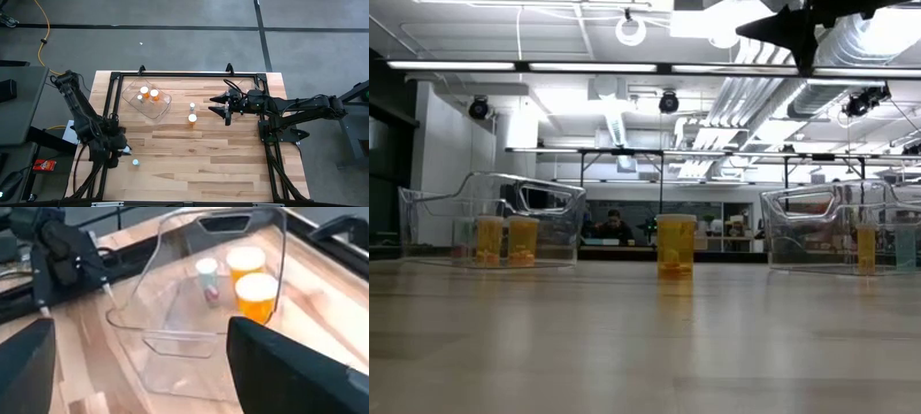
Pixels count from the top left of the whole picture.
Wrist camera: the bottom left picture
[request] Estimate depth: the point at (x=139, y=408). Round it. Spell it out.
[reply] Forty-seven centimetres
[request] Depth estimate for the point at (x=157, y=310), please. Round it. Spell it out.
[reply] Sixty centimetres
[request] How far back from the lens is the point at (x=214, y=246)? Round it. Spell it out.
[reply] Sixty-two centimetres
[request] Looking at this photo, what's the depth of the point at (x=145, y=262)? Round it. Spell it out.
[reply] Sixty-nine centimetres
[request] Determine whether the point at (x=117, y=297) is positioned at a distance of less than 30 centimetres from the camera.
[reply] No
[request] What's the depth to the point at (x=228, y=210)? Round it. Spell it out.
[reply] Fifty-eight centimetres
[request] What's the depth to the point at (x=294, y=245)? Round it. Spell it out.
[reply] Sixty-seven centimetres
